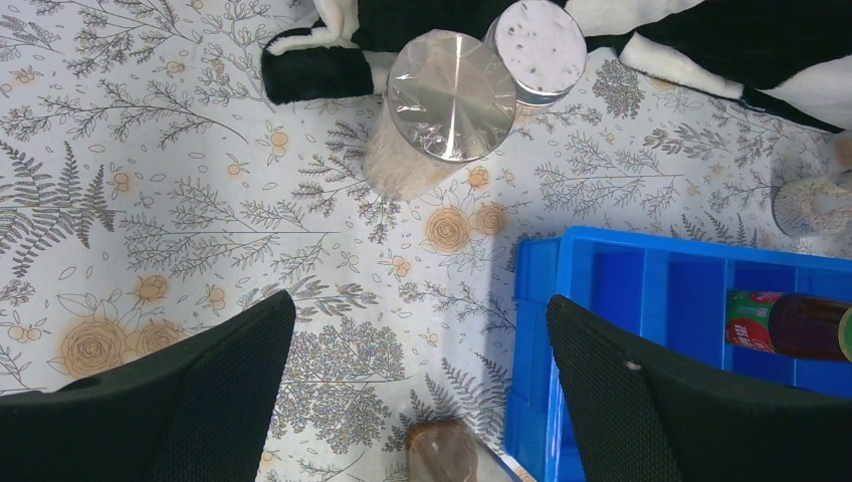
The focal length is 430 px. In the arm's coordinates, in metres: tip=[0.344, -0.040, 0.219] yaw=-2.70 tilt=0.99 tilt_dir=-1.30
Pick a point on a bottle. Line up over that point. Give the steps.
Bottle: at (794, 325)
Where the gripper would land: (361, 291)
Gap right in the image ≈ 0.319 m
Gap up in the image ≈ -0.027 m
Image right, in the arm's axes = (cos(yaw), sin(yaw)) = (cos(-2.70), sin(-2.70)) = (-0.904, -0.427)
Image up, in the arm's axes = (-sin(yaw), cos(yaw)) = (0.427, -0.904)
Move = gap right × image right + gap up × image up = 0.319 × (-0.904, -0.427) + (-0.027) × (0.427, -0.904) = (-0.300, -0.112) m
Goal = tip + move = (0.344, -0.040) + (-0.300, -0.112) = (0.044, -0.152) m
Length of the move = √((-0.300)² + (-0.112)²) = 0.320 m
Already lined up (within 0.02 m)? 0.320 ≥ 0.02, so no
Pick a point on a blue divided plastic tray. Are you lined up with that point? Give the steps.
Blue divided plastic tray: at (675, 301)
Where the gripper would land: (361, 291)
Gap right in the image ≈ 0.297 m
Gap up in the image ≈ -0.012 m
Image right, in the arm's axes = (cos(yaw), sin(yaw)) = (cos(-2.70), sin(-2.70)) = (-0.904, -0.427)
Image up, in the arm's axes = (-sin(yaw), cos(yaw)) = (0.427, -0.904)
Move = gap right × image right + gap up × image up = 0.297 × (-0.904, -0.427) + (-0.012) × (0.427, -0.904) = (-0.274, -0.116) m
Goal = tip + move = (0.344, -0.040) + (-0.274, -0.116) = (0.070, -0.156) m
Length of the move = √((-0.274)² + (-0.116)²) = 0.298 m
Lined up (within 0.02 m)? 0.298 ≥ 0.02, so no
